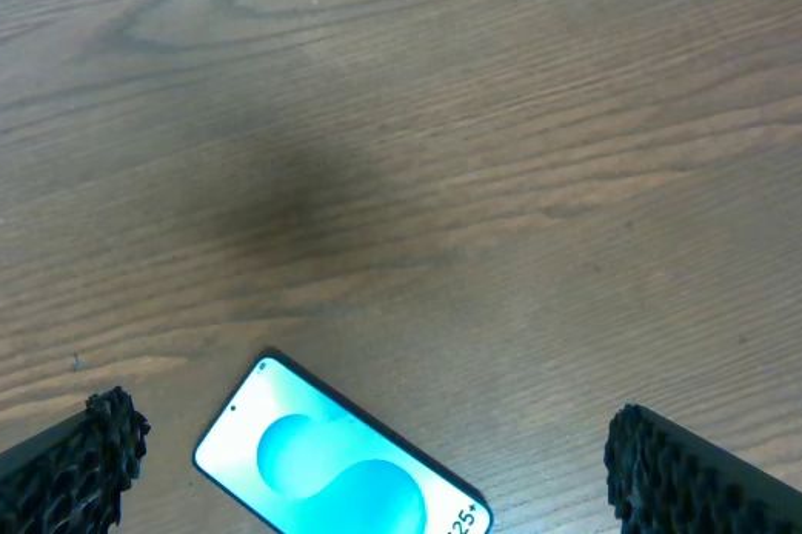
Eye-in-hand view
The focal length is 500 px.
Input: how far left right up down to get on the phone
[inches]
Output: 1.3 to the left, then 5.9 down
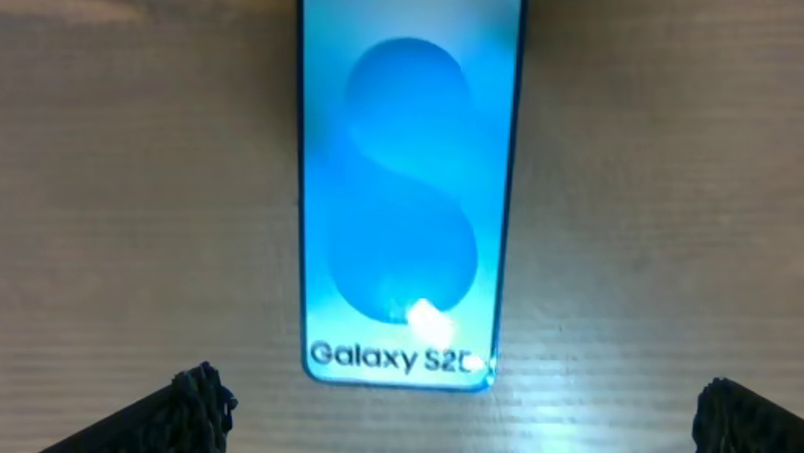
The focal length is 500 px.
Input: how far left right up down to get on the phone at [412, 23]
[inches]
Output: 0.6 to the left, then 2.4 up
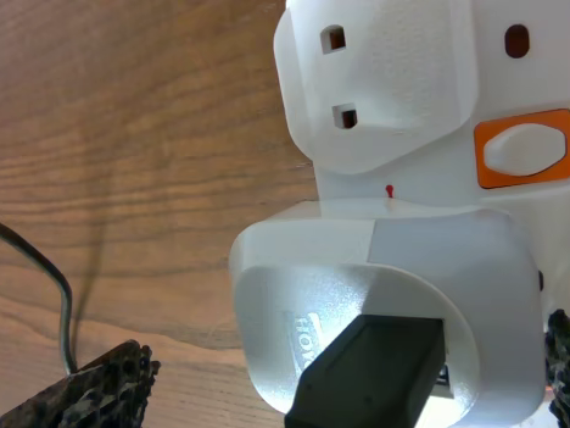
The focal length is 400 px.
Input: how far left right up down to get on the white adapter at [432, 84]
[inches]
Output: 0.9 to the right, then 2.4 up
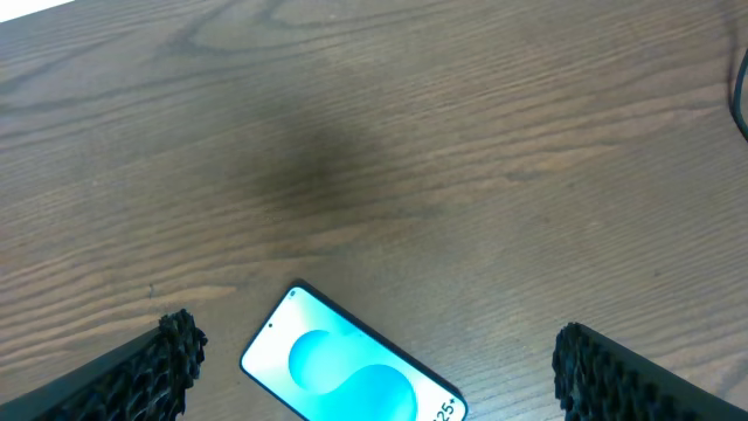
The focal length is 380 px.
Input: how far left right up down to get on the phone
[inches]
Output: 1.3 to the left, then 5.9 down
